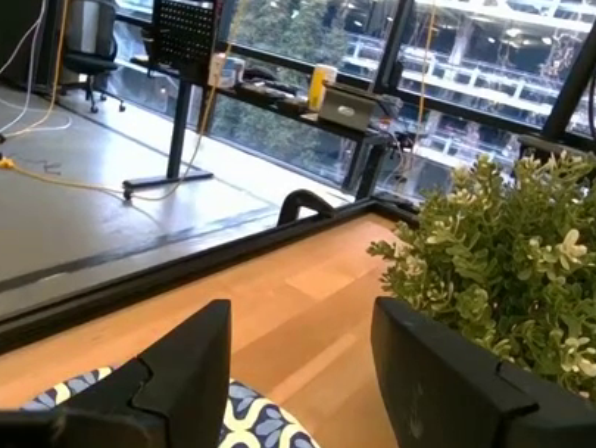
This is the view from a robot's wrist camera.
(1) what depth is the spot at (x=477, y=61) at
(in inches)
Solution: 117.1 inches
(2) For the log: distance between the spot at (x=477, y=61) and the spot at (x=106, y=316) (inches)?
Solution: 120.7 inches
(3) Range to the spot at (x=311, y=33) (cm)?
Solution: 331.7 centimeters
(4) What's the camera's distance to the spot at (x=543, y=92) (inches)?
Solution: 113.1 inches
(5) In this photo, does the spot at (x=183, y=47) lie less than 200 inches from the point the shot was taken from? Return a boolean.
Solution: True
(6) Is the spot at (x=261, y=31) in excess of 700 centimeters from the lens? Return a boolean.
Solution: False
